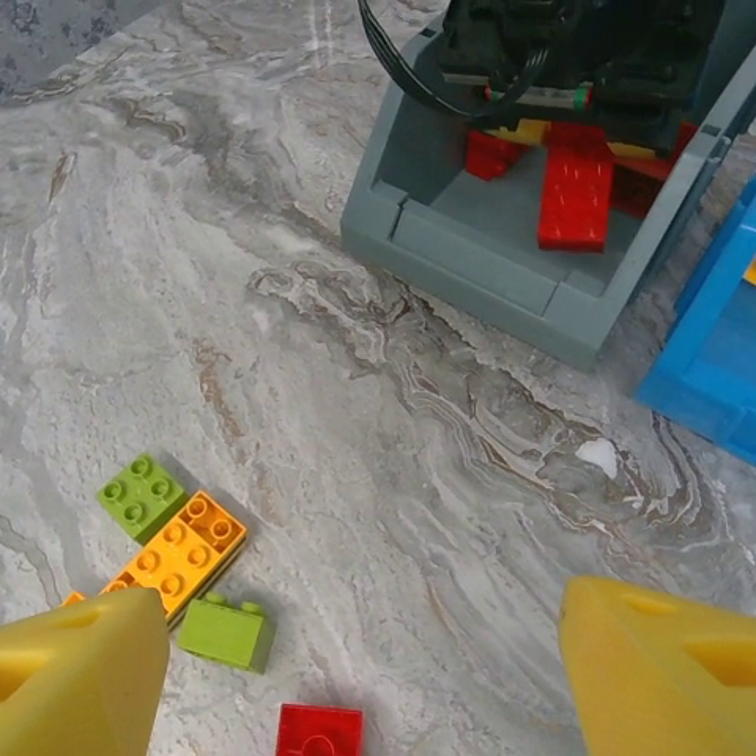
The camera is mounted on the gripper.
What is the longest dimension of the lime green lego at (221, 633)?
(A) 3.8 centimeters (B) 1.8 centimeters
(A)
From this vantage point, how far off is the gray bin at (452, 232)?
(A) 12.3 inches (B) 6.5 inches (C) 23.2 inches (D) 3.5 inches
(A)
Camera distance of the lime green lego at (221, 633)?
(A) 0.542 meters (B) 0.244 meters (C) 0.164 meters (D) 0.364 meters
(B)
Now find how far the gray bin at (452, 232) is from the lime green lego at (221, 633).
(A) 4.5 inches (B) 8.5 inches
(B)
